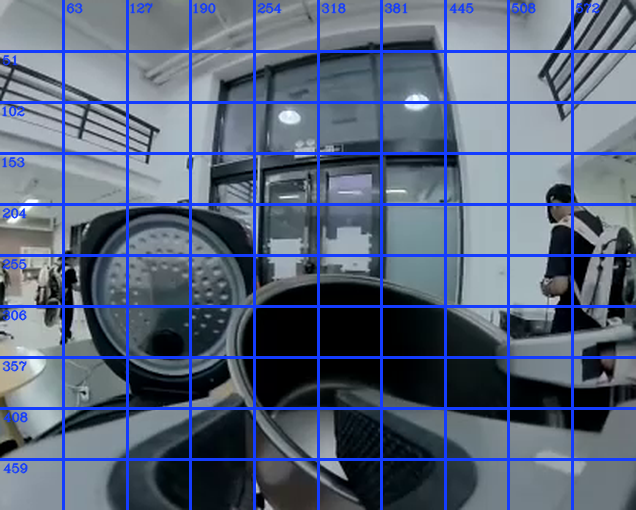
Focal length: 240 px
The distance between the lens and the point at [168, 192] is 3.45 metres.
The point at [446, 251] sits 2.66 metres from the camera.
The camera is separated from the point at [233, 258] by 0.29 metres.
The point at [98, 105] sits 2.46 metres from the camera.
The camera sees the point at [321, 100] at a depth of 3.18 metres.
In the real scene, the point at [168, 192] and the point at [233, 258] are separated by 4.06 metres, point to point.
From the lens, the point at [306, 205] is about 3.11 metres away.
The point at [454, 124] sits 2.59 metres from the camera.
